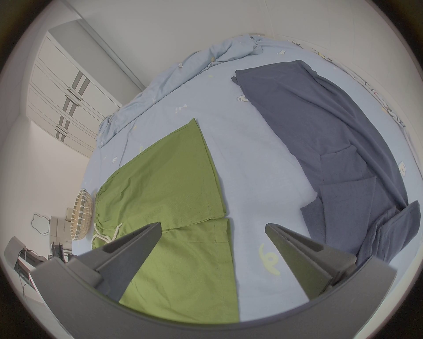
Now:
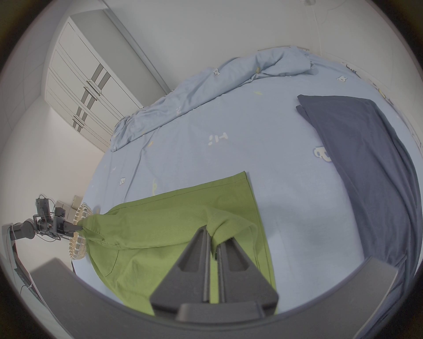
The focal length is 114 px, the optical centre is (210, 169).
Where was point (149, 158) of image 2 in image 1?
[134, 135]
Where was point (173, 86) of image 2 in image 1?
[148, 83]
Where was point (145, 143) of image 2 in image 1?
[130, 129]
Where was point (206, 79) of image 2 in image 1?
[173, 72]
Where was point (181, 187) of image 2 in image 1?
[158, 140]
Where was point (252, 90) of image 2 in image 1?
[207, 75]
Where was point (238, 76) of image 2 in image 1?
[197, 66]
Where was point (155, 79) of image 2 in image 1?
[131, 79]
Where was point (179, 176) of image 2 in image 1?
[157, 135]
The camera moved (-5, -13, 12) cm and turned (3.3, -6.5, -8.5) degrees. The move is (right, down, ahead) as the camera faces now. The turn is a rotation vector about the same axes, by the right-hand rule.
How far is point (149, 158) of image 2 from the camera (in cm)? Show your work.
Match in image 1: (134, 135)
Lens distortion: too large to triangulate
Depth ≈ 36.8 cm
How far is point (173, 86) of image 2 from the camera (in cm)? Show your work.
Match in image 1: (148, 83)
Lens distortion: too large to triangulate
Depth ≈ 124.7 cm
